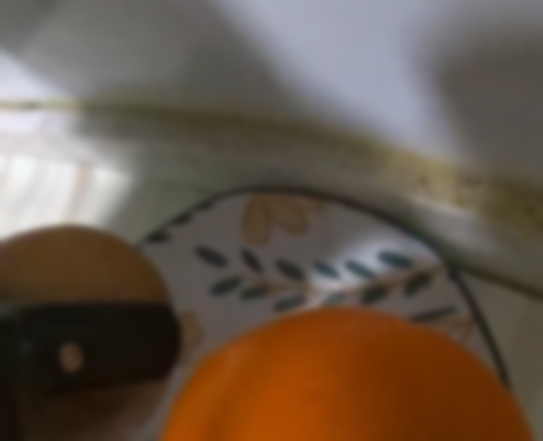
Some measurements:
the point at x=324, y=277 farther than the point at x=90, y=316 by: 0.07 m
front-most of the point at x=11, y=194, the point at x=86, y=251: the point at x=86, y=251
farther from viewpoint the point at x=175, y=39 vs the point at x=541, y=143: the point at x=175, y=39
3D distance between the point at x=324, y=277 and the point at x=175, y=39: 0.09 m
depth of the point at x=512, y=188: 0.12 m
